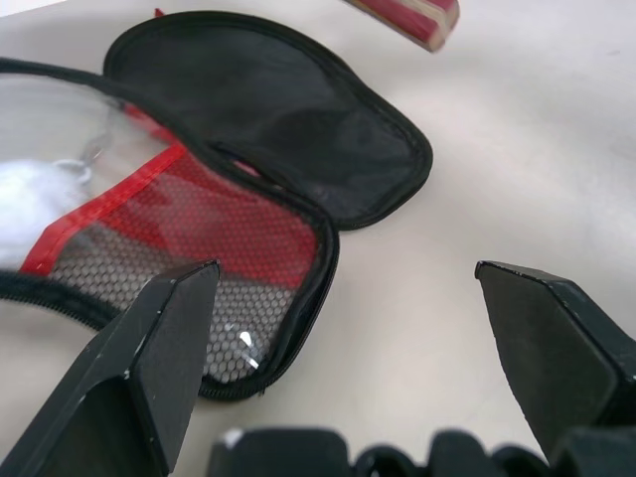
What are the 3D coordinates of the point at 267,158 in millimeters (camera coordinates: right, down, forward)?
(-33, -53, 255)

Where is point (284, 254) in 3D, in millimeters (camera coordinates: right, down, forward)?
(-17, 8, 201)

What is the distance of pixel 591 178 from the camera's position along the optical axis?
28.5cm

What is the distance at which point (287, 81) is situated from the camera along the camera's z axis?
12.39 inches

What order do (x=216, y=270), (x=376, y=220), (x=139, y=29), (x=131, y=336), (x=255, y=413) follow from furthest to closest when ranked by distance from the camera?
1. (x=139, y=29)
2. (x=376, y=220)
3. (x=255, y=413)
4. (x=216, y=270)
5. (x=131, y=336)

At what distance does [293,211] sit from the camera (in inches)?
8.70

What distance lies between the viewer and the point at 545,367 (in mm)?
74

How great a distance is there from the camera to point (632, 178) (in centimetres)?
28.9

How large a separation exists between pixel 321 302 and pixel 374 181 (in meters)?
0.100

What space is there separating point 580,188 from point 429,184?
0.370 ft

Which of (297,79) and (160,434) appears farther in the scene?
(297,79)

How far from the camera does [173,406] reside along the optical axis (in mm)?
70

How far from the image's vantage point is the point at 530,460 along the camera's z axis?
0.056 m

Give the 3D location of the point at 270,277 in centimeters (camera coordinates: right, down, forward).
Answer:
(-2.3, 1.8, 19.0)

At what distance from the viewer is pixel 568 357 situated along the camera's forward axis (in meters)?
0.068

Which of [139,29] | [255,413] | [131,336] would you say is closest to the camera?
[131,336]

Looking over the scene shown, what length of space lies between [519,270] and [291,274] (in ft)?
0.392

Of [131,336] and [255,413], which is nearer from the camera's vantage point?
[131,336]

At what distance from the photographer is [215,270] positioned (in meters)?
0.102

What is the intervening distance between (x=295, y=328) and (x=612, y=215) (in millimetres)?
236

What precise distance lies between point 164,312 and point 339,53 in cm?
34.7

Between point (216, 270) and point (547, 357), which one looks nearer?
point (547, 357)
